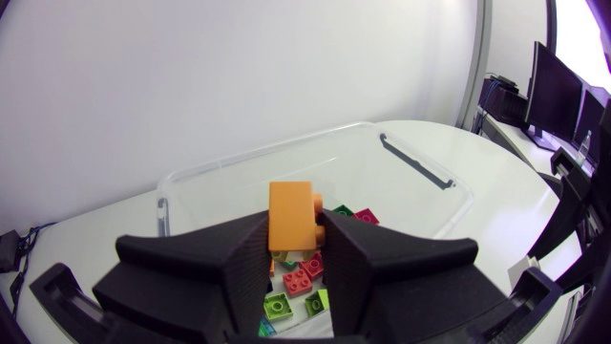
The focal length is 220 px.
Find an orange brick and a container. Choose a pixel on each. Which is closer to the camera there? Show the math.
Orange brick: pixel (293, 216), depth ≈ 8.8 cm
Container: pixel (420, 177), depth ≈ 23.3 cm
Depths: 8.8 < 23.3
Closer: orange brick
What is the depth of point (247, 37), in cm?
39.3
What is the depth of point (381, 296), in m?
0.03
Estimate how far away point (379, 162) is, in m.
0.29
